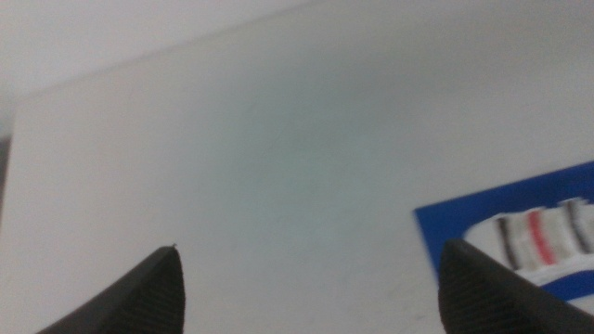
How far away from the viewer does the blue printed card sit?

13.0 inches

